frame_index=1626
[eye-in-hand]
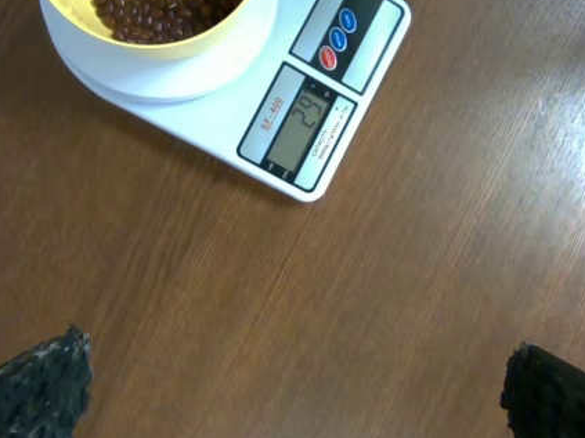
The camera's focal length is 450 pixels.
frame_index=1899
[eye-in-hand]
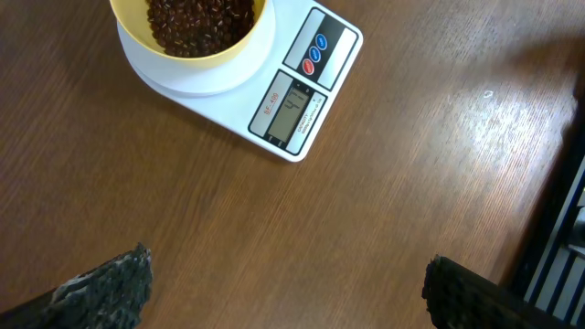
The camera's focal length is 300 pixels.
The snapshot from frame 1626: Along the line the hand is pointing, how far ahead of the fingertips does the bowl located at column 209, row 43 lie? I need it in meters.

0.183 m.

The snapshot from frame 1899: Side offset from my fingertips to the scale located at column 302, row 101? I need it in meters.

Right by 0.009 m.

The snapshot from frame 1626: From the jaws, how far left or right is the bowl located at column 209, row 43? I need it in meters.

Left by 0.051 m.

